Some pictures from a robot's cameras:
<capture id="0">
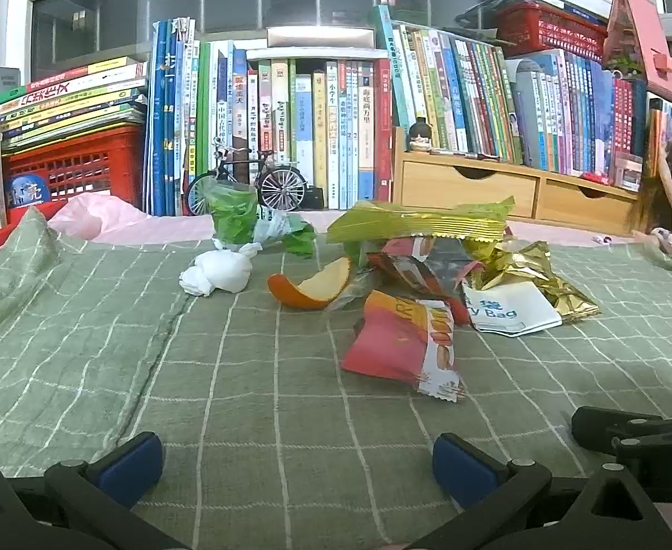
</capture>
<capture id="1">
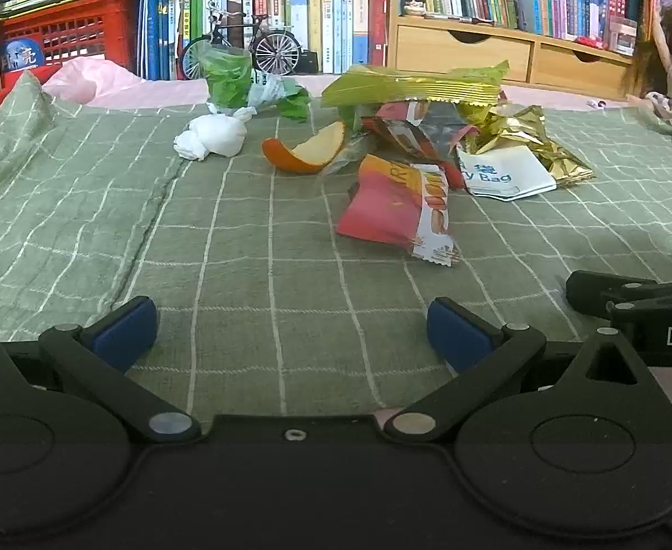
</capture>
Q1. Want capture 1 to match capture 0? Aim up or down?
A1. up

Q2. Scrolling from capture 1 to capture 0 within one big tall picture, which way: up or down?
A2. up

